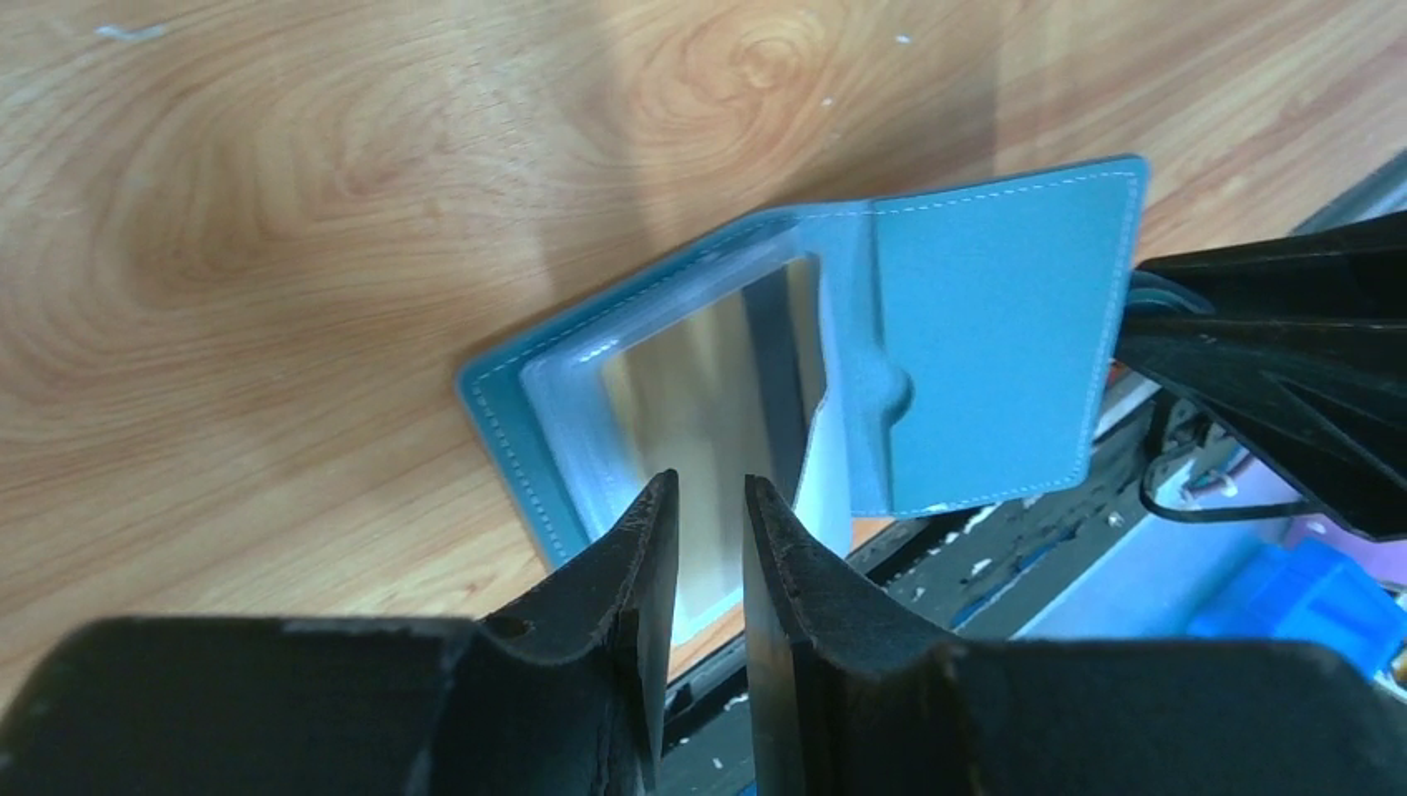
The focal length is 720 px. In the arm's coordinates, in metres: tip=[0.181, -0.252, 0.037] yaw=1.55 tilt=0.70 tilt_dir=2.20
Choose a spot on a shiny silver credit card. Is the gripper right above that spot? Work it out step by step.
Shiny silver credit card: at (697, 398)
Where the gripper would land: (677, 460)
Error right in the image ≈ 0.005 m
Error up in the image ≈ 0.014 m
Image right, in the arm's axes = (cos(yaw), sin(yaw)) = (cos(1.55), sin(1.55)) = (0.021, 1.000)
Image up, in the arm's axes = (-sin(yaw), cos(yaw)) = (-1.000, 0.021)
Move = error right · image right + error up · image up = 0.005 · (0.021, 1.000) + 0.014 · (-1.000, 0.021) = (-0.014, 0.005) m
Goal = tip + move = (0.181, -0.252) + (-0.014, 0.005) = (0.167, -0.247) m
Length of the move = √((-0.014)² + 0.005²) = 0.015 m
Lined up (within 0.02 m)? 0.015 < 0.02, so yes
